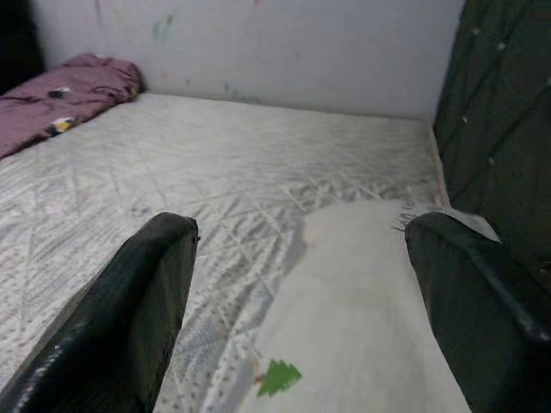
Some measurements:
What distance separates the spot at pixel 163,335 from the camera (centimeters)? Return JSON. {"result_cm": 7.6}
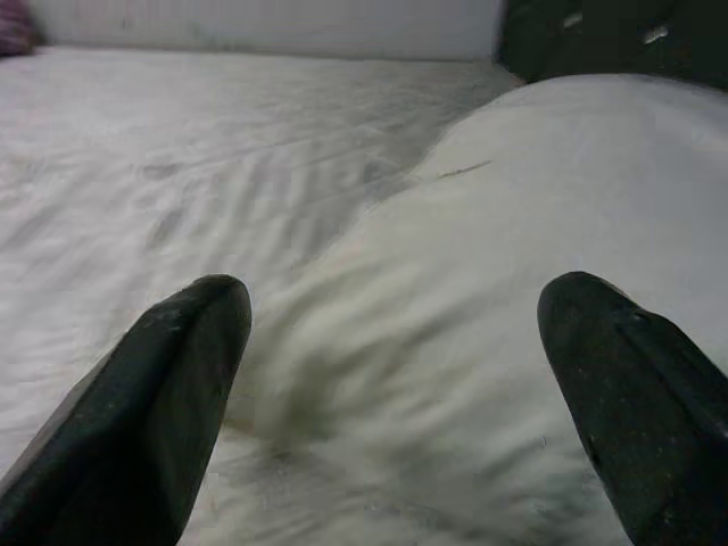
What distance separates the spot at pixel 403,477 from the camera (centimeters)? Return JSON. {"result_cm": 23.5}
